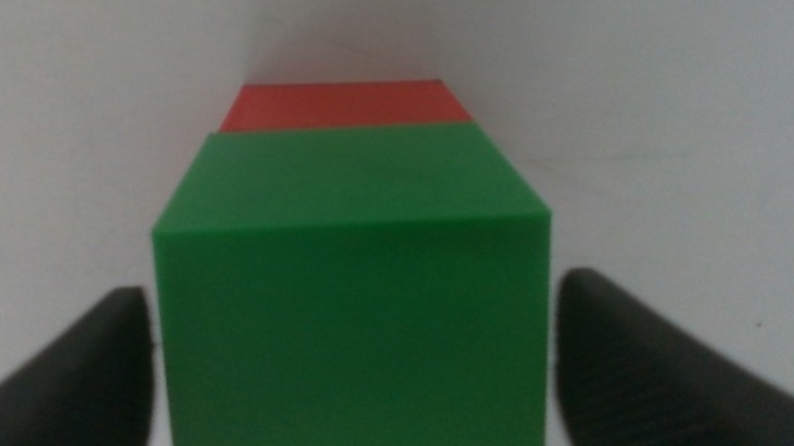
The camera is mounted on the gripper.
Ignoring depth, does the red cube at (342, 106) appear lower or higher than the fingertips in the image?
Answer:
higher
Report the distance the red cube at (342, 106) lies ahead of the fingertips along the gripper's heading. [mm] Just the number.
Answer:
58
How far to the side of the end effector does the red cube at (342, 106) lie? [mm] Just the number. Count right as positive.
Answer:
-3
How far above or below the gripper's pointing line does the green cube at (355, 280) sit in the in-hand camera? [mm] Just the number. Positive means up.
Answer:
+20
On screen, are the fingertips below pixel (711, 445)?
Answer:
no
